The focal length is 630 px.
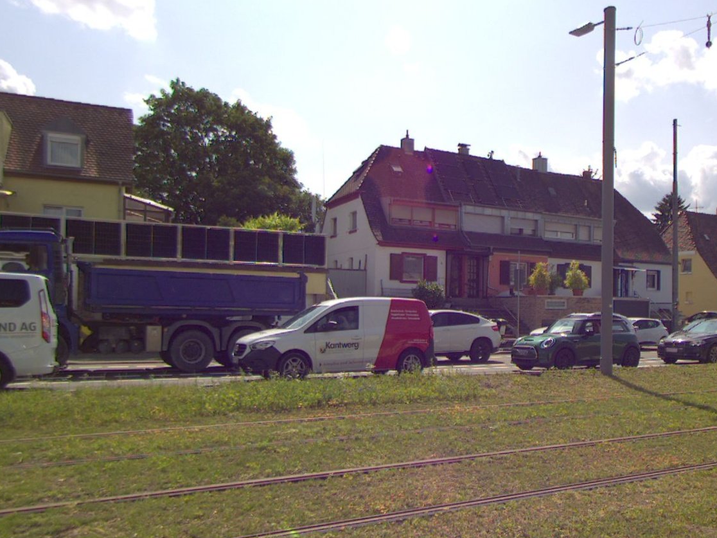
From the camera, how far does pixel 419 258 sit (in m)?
34.5

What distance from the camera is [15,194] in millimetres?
26940

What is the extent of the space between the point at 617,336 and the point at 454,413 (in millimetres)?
9527

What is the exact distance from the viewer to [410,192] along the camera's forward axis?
3466 centimetres

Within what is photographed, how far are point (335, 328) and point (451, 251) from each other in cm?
2307

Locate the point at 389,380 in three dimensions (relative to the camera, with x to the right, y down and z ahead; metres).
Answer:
(0.59, 2.00, 11.81)

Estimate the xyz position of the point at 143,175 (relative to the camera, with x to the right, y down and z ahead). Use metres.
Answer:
(-13.44, -5.65, 42.76)

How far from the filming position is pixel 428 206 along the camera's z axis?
116ft

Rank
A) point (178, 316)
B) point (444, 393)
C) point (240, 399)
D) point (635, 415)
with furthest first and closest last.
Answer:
point (178, 316), point (444, 393), point (240, 399), point (635, 415)

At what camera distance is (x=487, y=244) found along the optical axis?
35634mm

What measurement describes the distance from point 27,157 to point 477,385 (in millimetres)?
22572

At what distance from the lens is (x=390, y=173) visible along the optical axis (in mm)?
36890

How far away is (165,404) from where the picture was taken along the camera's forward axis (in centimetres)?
954

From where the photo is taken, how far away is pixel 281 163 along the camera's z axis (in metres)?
46.1

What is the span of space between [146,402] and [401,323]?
6.15 meters

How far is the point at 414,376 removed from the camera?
39.0 feet

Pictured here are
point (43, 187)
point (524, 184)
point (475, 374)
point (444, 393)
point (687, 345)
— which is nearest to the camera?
point (444, 393)

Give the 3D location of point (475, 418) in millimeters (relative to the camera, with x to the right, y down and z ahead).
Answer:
(1628, 1994, 8597)

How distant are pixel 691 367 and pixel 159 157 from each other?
37.1m

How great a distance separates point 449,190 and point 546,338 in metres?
22.6

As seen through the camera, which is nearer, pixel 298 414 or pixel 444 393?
pixel 298 414

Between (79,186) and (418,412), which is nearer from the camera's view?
(418,412)

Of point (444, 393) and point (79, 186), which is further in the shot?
point (79, 186)
